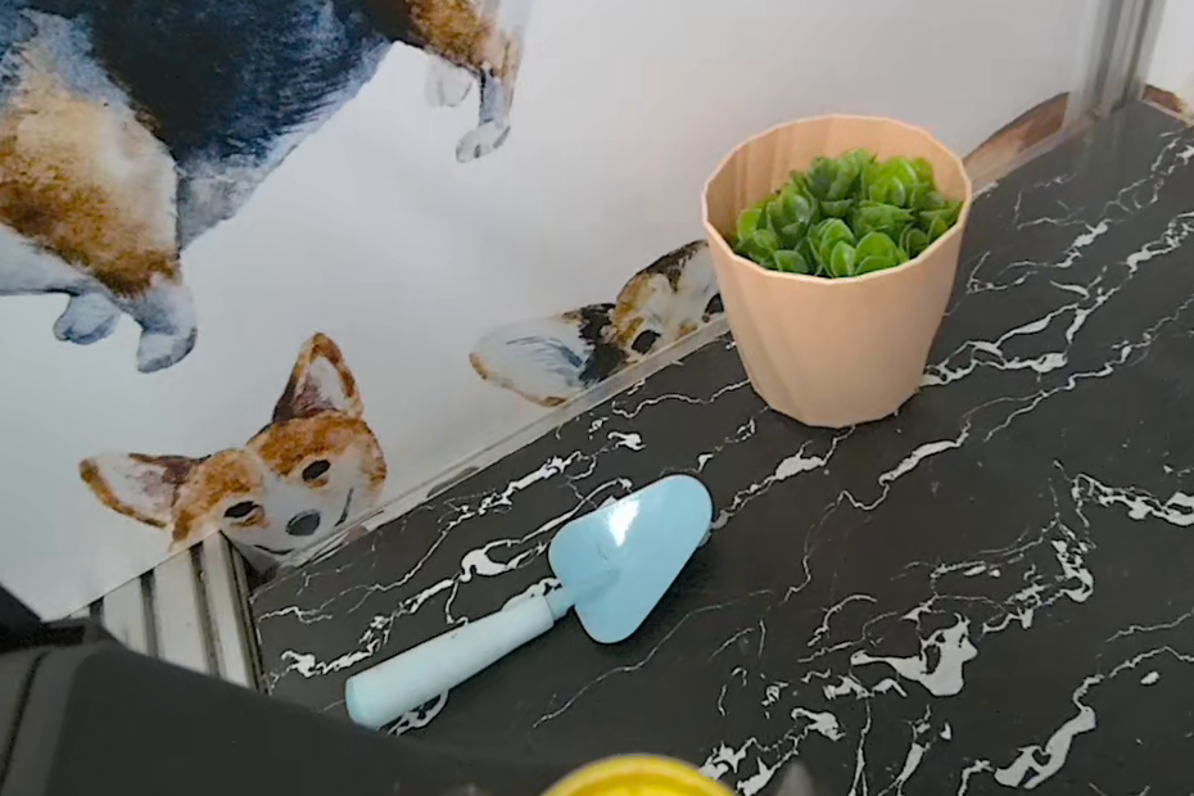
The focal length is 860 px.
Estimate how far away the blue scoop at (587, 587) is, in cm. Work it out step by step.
True size ≈ 17.1 cm
Edge pixels: (421, 705), (711, 500)
Apparent size = sqrt((711 - 421)^2 + (705 - 500)^2) = 355 px
Depth = focal length * true size / apparent size = 860 * 17.1 / 355 = 41.4 cm
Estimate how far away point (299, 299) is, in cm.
46.3
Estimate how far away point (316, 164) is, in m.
0.429
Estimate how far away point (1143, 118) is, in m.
0.626
